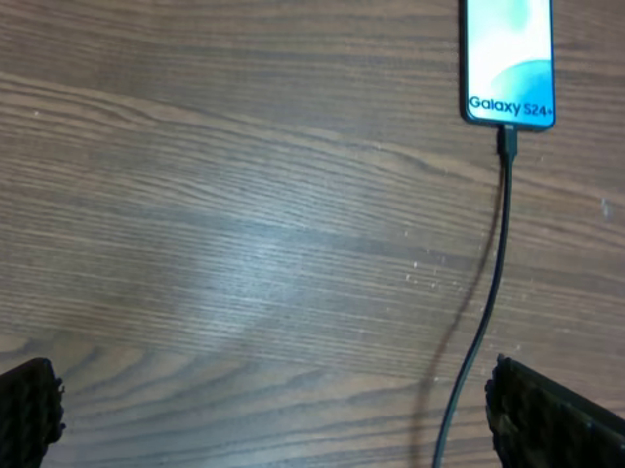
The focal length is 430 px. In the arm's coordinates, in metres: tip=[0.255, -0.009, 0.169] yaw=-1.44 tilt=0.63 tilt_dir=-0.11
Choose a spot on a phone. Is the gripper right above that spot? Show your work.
Phone: pixel (505, 25)
Where the gripper would land: (211, 330)
Gap right in the picture ≈ 0.219 m
Gap up in the picture ≈ 0.232 m
Picture right, in the arm's axes = (cos(yaw), sin(yaw)) = (cos(-1.44), sin(-1.44)) = (0.130, -0.991)
Picture up, in the arm's axes = (-sin(yaw), cos(yaw)) = (0.991, 0.130)
Move = gap right × picture right + gap up × picture up = 0.219 × (0.130, -0.991) + 0.232 × (0.991, 0.130) = (0.258, -0.187) m
Goal = tip + move = (0.255, -0.009) + (0.258, -0.187) = (0.513, -0.196) m
Length of the move = √(0.258² + (-0.187)²) = 0.319 m
Lined up (within 0.02 m)? 0.319 ≥ 0.02, so no
